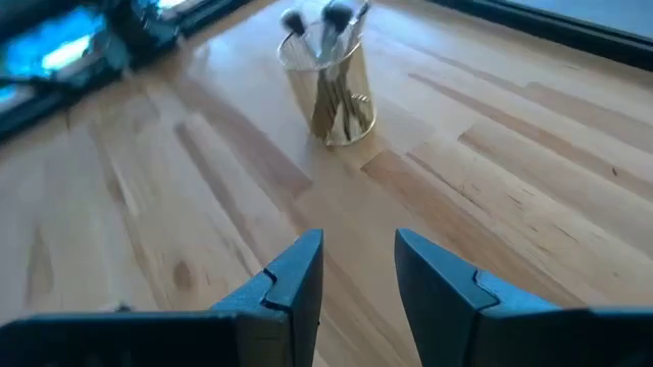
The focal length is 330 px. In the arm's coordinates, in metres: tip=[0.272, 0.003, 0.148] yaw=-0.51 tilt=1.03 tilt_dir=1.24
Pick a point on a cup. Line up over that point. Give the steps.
Cup: at (333, 100)
Where the gripper would land: (413, 342)
Offset right in the image ≈ -0.042 m
Offset up in the image ≈ 0.204 m
Image right, in the arm's axes = (cos(yaw), sin(yaw)) = (cos(-0.51), sin(-0.51)) = (0.873, -0.488)
Image up, in the arm's axes = (-sin(yaw), cos(yaw)) = (0.488, 0.873)
Move = offset right · image right + offset up · image up = -0.042 · (0.873, -0.488) + 0.204 · (0.488, 0.873) = (0.063, 0.199) m
Target = tip + move = (0.272, 0.003) + (0.063, 0.199) = (0.335, 0.202) m
Length of the move = √(0.063² + 0.199²) = 0.209 m
Lined up already (within 0.02 m)? 0.209 ≥ 0.02, so no
